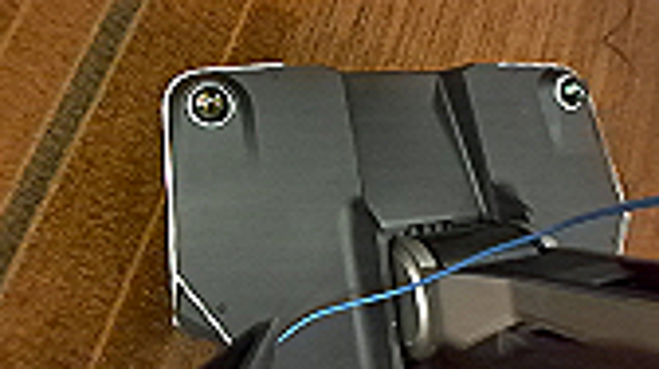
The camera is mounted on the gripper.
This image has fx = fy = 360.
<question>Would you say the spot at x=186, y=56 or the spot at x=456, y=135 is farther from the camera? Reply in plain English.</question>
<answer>The more distant is the spot at x=186, y=56.</answer>
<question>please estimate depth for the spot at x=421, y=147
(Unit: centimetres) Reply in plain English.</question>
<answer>Depth: 52.0 centimeters.</answer>
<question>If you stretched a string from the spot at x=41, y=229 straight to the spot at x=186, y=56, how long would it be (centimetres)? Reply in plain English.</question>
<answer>Roughly 40.7 centimeters.</answer>
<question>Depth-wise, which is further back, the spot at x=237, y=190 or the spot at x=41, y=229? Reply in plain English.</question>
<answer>The more distant is the spot at x=41, y=229.</answer>
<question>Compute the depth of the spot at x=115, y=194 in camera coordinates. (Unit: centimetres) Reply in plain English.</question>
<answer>65.4 centimeters from the camera.</answer>
